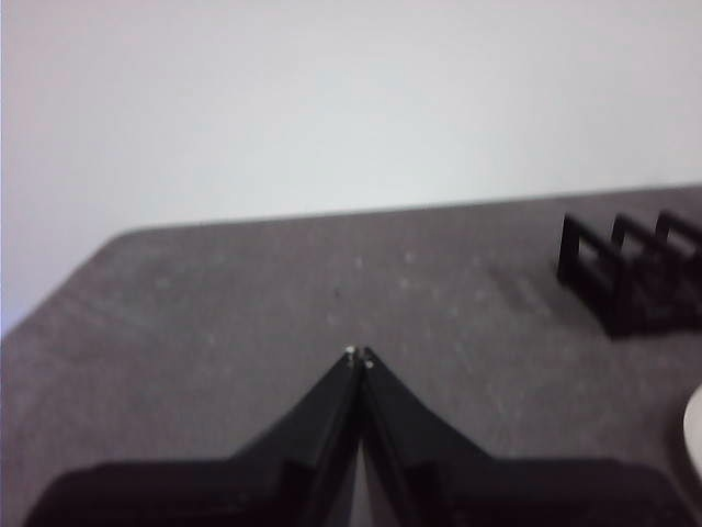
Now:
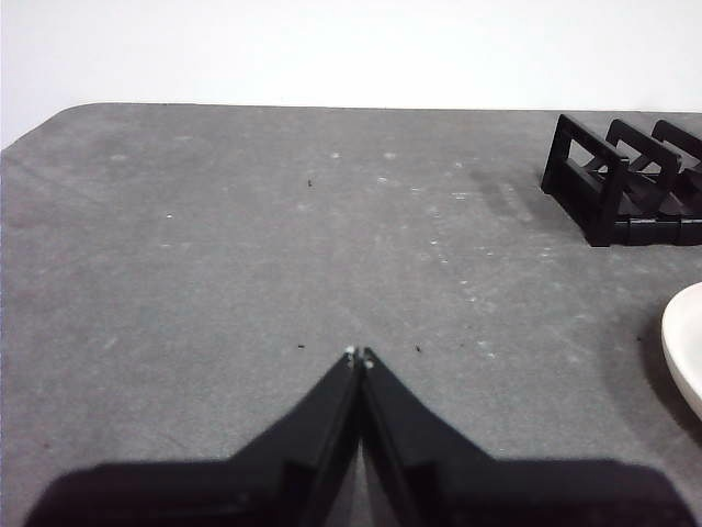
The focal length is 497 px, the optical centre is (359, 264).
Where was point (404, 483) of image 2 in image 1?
on the gripper
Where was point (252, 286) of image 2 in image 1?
hidden
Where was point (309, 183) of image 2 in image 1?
[337, 294]
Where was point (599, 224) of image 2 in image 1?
[615, 318]
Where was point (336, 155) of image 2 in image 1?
[360, 262]
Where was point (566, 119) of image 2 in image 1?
[571, 220]
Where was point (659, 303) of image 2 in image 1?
[683, 397]
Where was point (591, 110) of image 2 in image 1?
[603, 193]
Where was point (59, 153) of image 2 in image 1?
[112, 283]
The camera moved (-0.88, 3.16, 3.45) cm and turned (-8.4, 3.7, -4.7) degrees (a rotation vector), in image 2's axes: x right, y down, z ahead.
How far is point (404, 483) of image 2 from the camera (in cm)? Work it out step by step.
In image 1: it moves with the camera, so can't triangulate
Estimated depth ≈ 7.2 cm
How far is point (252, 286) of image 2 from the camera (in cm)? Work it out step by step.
In image 1: hidden, so can't triangulate
Estimated depth ≈ 35.6 cm
